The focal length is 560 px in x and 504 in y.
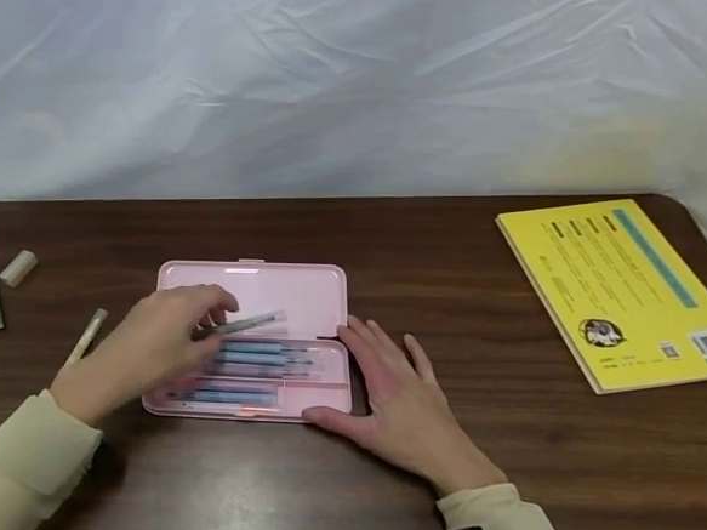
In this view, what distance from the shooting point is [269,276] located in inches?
23.07

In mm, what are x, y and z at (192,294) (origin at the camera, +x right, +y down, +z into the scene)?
(-136, 28, 466)

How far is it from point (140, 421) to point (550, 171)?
1.768 feet

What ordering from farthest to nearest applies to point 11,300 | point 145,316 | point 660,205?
point 660,205 > point 11,300 > point 145,316

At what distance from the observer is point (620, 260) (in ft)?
2.294

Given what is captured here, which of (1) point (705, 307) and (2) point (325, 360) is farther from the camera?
(1) point (705, 307)

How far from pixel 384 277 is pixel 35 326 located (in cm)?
39.6

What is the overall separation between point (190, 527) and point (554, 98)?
54.8cm

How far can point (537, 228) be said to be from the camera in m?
0.714

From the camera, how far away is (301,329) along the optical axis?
578mm

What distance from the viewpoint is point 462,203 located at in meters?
0.760

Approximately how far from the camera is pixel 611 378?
60.6 cm

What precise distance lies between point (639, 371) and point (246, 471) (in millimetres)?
385

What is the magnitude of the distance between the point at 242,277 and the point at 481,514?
1.004ft

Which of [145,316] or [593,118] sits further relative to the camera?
[593,118]

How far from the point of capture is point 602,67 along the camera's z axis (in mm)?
555

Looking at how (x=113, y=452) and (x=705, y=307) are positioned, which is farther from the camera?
(x=705, y=307)

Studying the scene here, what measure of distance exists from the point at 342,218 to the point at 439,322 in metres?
0.184

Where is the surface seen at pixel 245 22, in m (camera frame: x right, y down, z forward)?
(-0.092, -0.231, 0.467)

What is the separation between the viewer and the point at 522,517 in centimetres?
46.8

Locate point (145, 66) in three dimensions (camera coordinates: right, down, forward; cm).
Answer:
(-20.1, -21.7, 51.5)

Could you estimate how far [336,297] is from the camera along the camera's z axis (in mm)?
597

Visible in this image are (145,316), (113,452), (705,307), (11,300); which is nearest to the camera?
(145,316)
